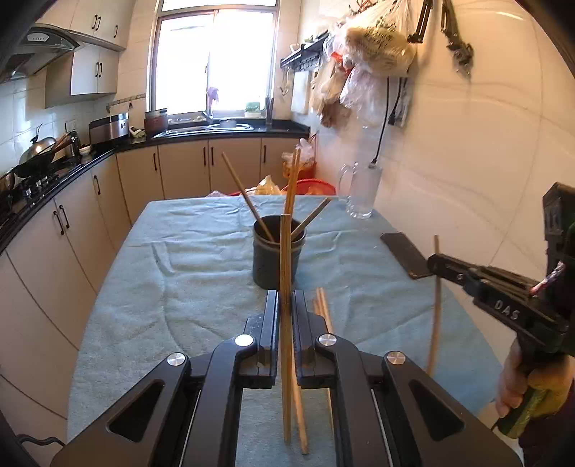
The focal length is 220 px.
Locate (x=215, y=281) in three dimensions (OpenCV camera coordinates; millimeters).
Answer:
(-122, 73, 362)

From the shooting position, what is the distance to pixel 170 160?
1.32 meters

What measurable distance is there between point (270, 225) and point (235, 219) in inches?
8.08

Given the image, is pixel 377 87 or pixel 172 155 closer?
pixel 377 87

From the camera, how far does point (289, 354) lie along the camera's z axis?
0.11 m

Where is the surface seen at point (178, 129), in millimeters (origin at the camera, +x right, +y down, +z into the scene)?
(-911, -937, 1551)

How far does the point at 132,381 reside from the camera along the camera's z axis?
187 millimetres

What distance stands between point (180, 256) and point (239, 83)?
192.3 centimetres

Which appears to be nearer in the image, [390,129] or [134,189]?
[390,129]

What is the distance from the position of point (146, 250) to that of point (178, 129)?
1616mm

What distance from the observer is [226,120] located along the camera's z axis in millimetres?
1620

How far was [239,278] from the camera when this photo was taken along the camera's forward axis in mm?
377

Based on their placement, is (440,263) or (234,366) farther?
(440,263)

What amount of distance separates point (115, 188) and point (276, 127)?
1305 millimetres

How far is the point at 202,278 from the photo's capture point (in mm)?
364

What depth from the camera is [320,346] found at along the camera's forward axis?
0.07 m

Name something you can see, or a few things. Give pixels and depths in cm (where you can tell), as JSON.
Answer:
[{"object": "glass mug", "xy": [363, 190]}, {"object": "black phone", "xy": [406, 255], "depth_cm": 46.5}, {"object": "dark cup", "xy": [275, 259]}, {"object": "table", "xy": [180, 269], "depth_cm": 37.3}]

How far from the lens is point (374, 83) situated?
24.52 inches
